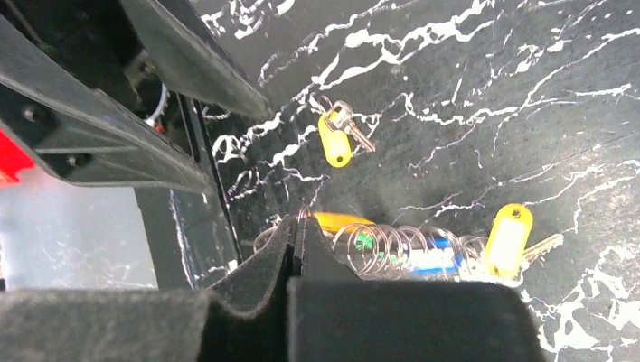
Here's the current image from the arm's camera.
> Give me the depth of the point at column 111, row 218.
It's 49.2 cm away.
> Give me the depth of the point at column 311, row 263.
It's 9.5 cm away.
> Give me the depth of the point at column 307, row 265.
It's 9.3 cm away.
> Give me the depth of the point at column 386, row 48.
It's 31.3 cm away.
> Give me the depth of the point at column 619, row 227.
It's 23.1 cm away.
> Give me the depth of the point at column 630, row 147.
It's 23.0 cm away.
